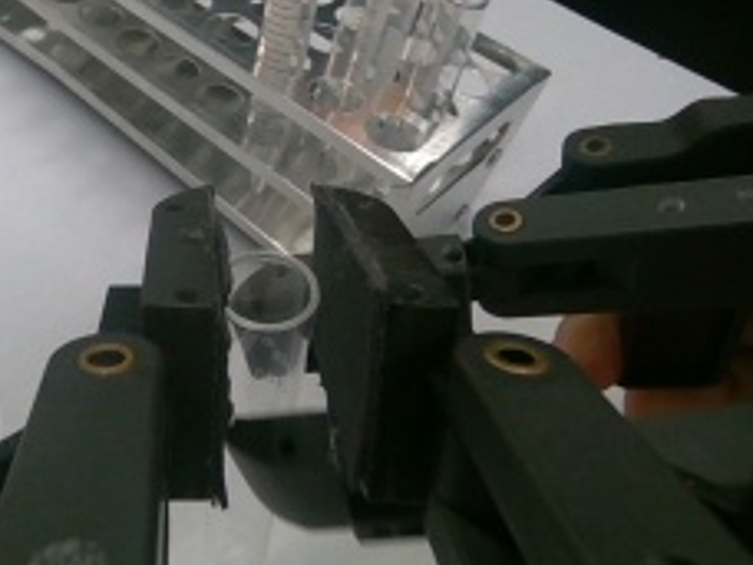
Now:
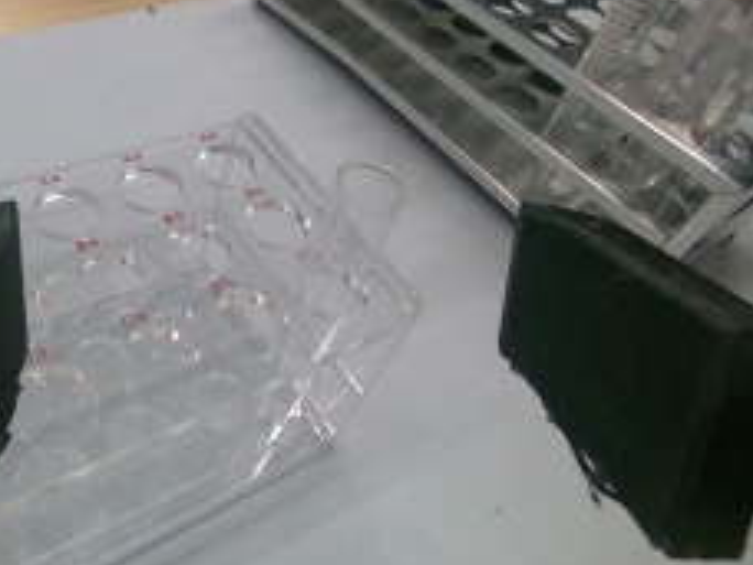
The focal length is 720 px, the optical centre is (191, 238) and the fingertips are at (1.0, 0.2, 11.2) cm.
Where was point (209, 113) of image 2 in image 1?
out of view
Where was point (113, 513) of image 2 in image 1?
out of view
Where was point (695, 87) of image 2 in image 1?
[371, 73]
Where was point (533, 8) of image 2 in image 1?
[214, 1]
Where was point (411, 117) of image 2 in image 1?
[127, 131]
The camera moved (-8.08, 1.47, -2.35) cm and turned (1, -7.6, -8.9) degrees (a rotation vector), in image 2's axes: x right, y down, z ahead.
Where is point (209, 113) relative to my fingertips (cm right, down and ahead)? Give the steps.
In image 1: out of view, so can't triangulate
Depth by eye ≈ 33.0 cm
Right of the camera = (x - centre x) * depth / focal length = (209 - 191) * 33.0 / 720 = 0.8 cm
Down from the camera = (y - centre y) * depth / focal length = (113 - 238) * 33.0 / 720 = -5.7 cm
Offset = (right, down, depth) - fingertips = (0.8, -5.7, 33.0) - (1.0, 0.2, 11.2) = (-0.2, -5.9, 21.8) cm
Would the fingertips close on that exact spot? no
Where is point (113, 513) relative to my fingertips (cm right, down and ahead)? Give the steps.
In image 1: out of view, so can't triangulate
Depth by eye ≈ 18.7 cm
Right of the camera = (x - centre x) * depth / focal length = (113 - 191) * 18.7 / 720 = -2.0 cm
Down from the camera = (y - centre y) * depth / focal length = (513 - 238) * 18.7 / 720 = 7.1 cm
Offset = (right, down, depth) - fingertips = (-2.0, 7.1, 18.7) - (1.0, 0.2, 11.2) = (-3.0, 6.9, 7.5) cm
Would the fingertips close on that exact spot? no
